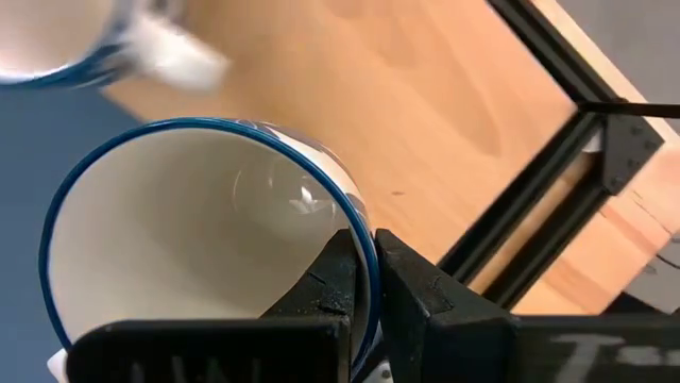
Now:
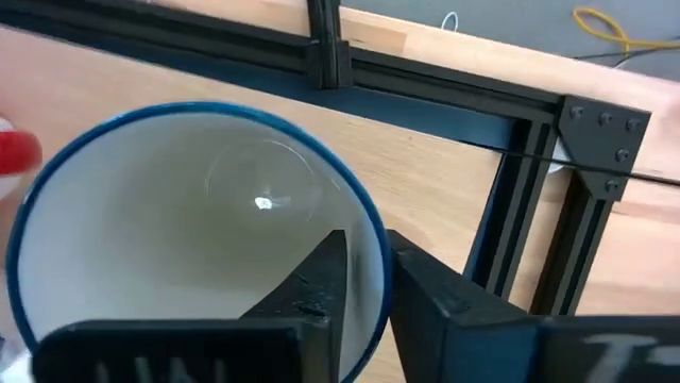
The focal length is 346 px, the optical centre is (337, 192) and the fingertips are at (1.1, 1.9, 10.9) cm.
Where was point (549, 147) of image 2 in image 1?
[592, 133]
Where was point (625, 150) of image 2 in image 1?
[637, 159]
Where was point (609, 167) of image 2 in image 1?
[620, 168]
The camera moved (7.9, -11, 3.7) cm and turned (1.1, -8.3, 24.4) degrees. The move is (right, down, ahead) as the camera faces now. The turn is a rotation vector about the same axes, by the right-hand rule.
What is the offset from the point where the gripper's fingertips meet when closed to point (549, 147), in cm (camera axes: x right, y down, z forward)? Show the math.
In image 1: (592, 133)
Lens distortion: small
With the camera's turn undone = (592, 133) rotated by (-1.1, 8.3, -24.4) degrees = (621, 10)
Parallax in y = 10 - 147 = -137 px
Pixels from centre = 10 - 192 = -182 px
Depth = (focal length · move down - pixels from centre · move ahead) / parallax = (346 · (-11) - (-182) · 3.7) / (-137) = (-3806 - (-673.4)) / (-137) = -3132.6 / (-137) = 22.9 cm
Right of the camera ≈ 14.2 cm
Down from the camera ≈ -3.0 cm
Offset = (right, down, depth) - fingertips = (14.2, -3.0, 22.9) - (1.1, 1.9, 10.9) = (13.1, -4.9, 12.0) cm
Between the fingers? no
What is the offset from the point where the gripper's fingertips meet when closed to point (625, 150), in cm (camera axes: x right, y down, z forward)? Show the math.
In image 1: (637, 159)
Lens distortion: small
With the camera's turn undone = (637, 159) rotated by (-1.1, 8.3, -24.4) degrees = (687, 12)
Parallax in y = 12 - 150 = -138 px
Pixels from centre = 12 - 192 = -180 px
Depth = (focal length · move down - pixels from centre · move ahead) / parallax = (346 · (-11) - (-180) · 3.7) / (-138) = (-3806 - (-666)) / (-138) = -3140 / (-138) = 22.8 cm
Right of the camera ≈ 19.2 cm
Down from the camera ≈ -2.8 cm
Offset = (right, down, depth) - fingertips = (19.2, -2.8, 22.8) - (1.1, 1.9, 10.9) = (18.1, -4.7, 11.9) cm
Between the fingers? no
